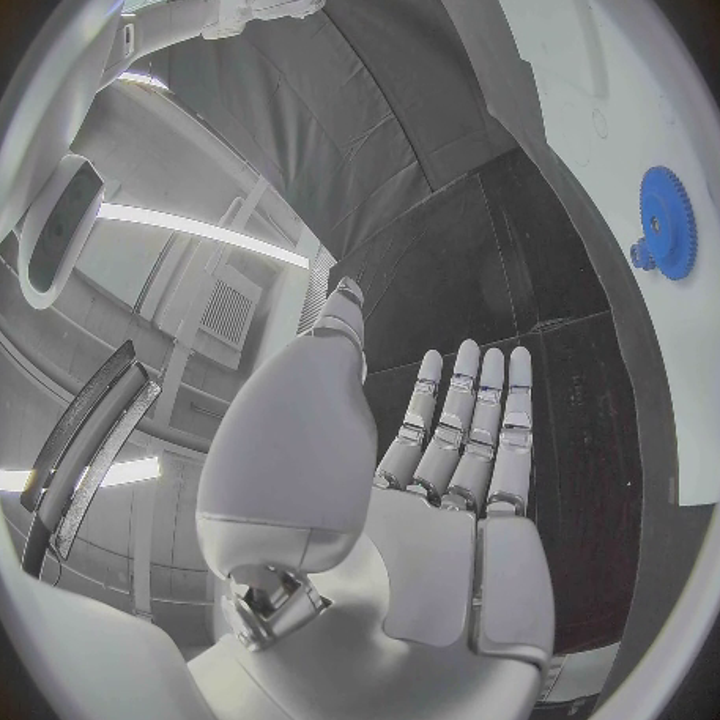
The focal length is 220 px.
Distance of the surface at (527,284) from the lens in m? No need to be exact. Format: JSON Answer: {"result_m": 0.5}
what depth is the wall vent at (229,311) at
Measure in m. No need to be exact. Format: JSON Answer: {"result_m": 1.6}
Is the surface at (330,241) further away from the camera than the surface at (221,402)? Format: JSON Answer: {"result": false}
